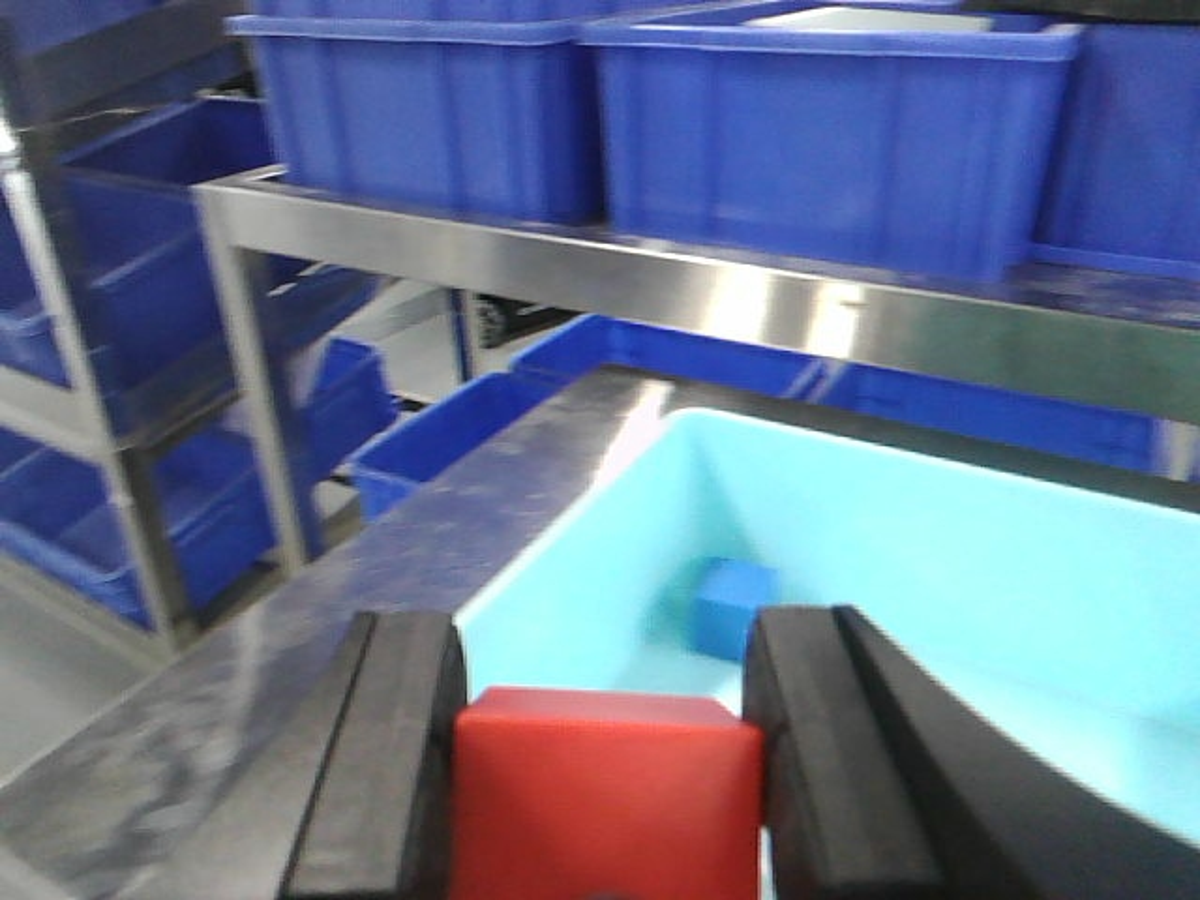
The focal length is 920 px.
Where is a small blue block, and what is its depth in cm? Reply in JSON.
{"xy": [735, 589], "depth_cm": 43.6}
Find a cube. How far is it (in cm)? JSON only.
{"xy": [589, 792], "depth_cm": 9.8}
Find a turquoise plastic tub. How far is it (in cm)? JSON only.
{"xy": [1043, 595], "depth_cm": 40.9}
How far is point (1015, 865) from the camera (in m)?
0.062
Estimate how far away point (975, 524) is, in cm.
41.1
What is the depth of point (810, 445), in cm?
43.7
